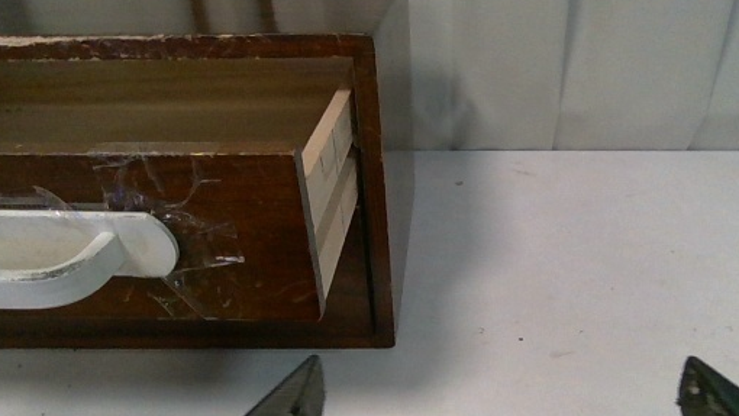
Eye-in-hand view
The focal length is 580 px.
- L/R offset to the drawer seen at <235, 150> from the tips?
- 8.2 cm left
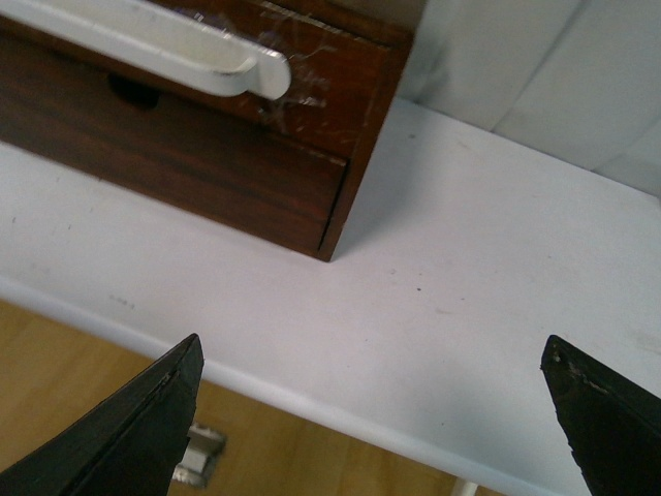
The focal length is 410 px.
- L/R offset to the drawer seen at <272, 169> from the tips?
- 5.2 cm left
